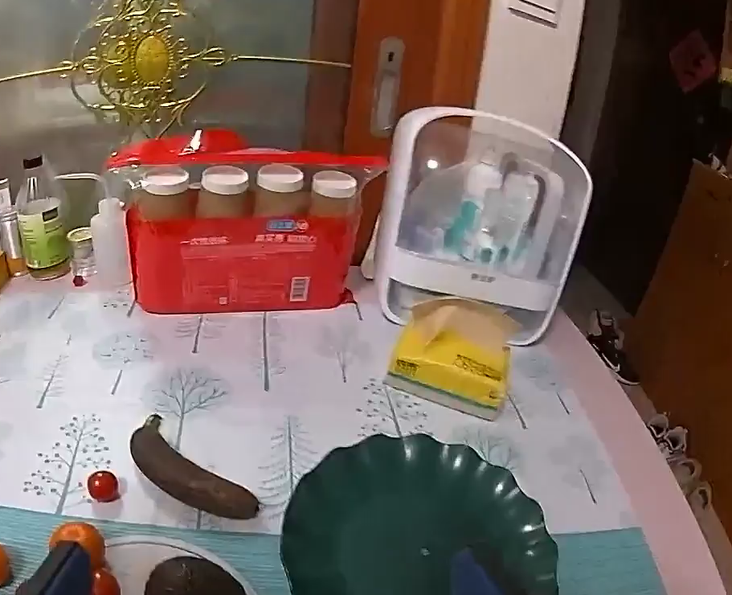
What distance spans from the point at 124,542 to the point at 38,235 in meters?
0.49

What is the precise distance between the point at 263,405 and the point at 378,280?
0.26 metres

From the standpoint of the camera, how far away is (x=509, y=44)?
0.66m

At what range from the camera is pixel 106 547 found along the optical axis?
30.6 centimetres

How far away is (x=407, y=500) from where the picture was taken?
1.328 feet

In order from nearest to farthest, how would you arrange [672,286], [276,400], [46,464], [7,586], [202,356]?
[7,586] → [46,464] → [276,400] → [202,356] → [672,286]

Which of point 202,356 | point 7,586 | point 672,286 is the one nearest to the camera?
point 7,586

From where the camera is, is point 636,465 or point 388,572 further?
point 636,465

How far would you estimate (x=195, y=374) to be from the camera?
50.8 centimetres

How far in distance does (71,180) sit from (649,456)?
86.0 cm

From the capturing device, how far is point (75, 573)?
0.274 feet

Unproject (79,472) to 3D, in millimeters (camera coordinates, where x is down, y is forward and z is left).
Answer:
(149, 362, 254)

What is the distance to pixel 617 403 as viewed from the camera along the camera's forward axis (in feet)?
2.02

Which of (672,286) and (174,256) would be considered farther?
(672,286)

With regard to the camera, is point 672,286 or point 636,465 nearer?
point 636,465

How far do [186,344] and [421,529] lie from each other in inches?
13.56

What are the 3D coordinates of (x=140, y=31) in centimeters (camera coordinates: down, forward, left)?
(-41.4, 59.7, 29.9)

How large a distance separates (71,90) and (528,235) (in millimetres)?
693

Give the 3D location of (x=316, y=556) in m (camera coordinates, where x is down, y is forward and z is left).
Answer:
(0.193, 0.333, 0.033)

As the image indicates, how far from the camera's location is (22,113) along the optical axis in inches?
24.07

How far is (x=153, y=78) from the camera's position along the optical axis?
634 mm

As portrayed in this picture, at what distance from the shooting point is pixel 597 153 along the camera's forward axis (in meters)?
2.98

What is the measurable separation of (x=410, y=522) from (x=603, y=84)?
3.19 meters
